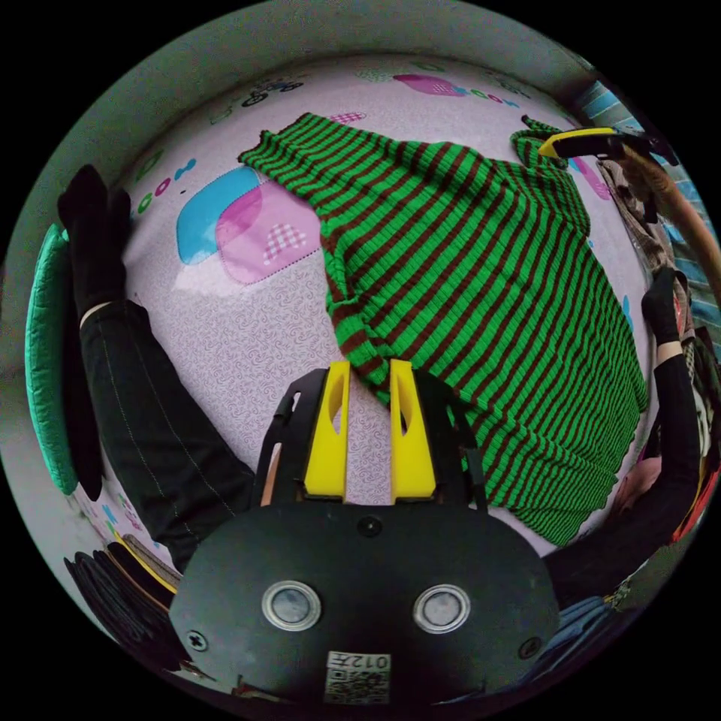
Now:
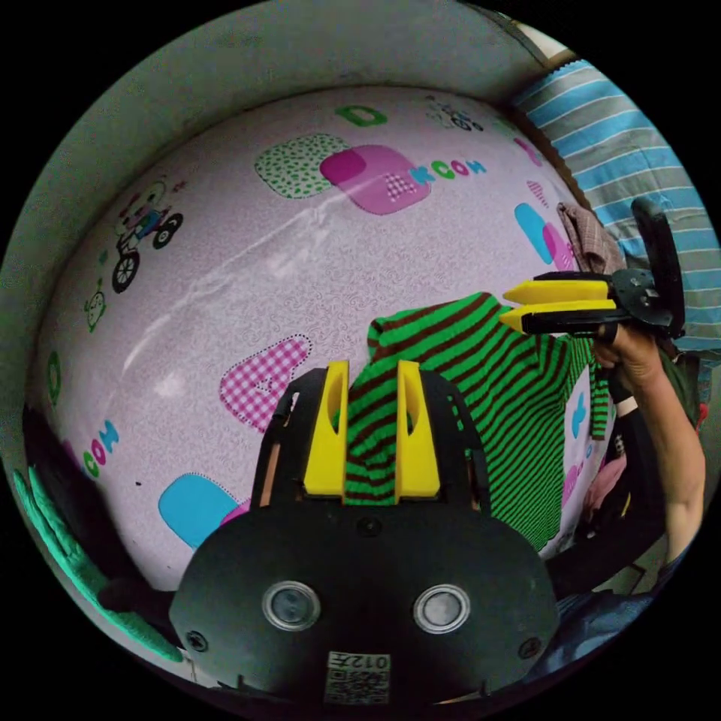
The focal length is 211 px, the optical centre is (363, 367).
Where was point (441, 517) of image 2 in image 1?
on the gripper
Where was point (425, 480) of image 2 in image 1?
on the gripper
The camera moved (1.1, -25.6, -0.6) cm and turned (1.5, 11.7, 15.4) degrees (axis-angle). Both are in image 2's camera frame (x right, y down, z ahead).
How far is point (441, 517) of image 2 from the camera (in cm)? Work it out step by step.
In image 1: it moves with the camera, so can't triangulate
Estimated depth: about 4.8 cm
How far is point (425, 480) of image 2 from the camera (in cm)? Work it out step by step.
In image 1: it moves with the camera, so can't triangulate
Estimated depth: about 6.4 cm
